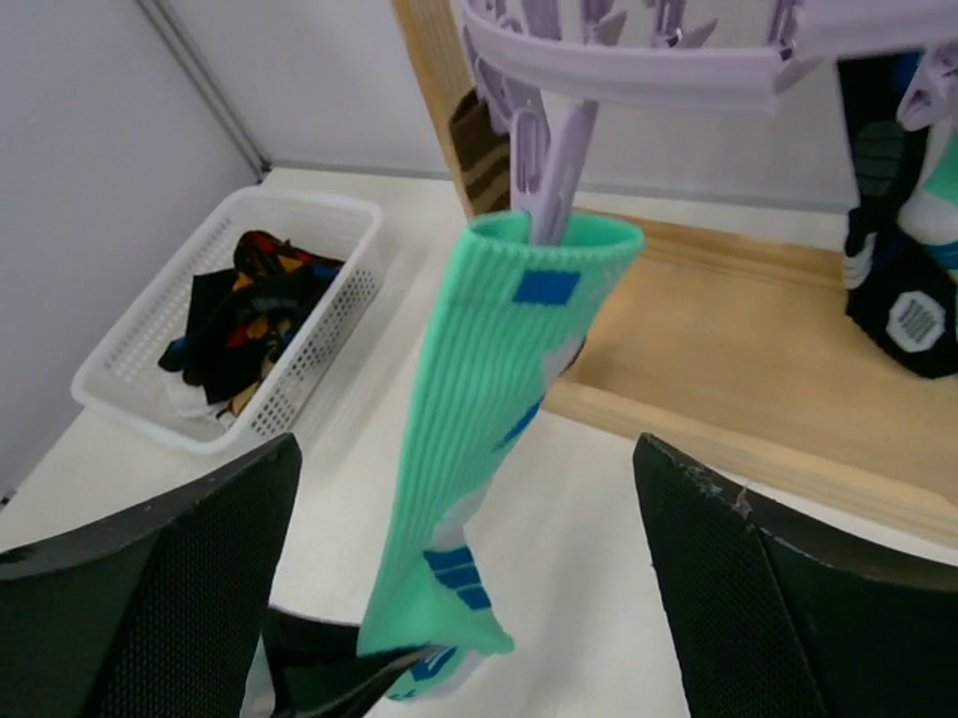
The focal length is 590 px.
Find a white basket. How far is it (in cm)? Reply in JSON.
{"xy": [117, 382], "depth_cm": 69.5}
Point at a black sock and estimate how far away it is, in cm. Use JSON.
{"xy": [903, 298], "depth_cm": 47.4}
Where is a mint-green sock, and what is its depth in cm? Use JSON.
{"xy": [517, 305], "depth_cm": 21.3}
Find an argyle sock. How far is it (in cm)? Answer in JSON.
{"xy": [930, 216], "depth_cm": 41.0}
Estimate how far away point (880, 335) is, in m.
0.52
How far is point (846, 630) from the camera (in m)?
0.07
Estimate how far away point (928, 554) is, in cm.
44.8
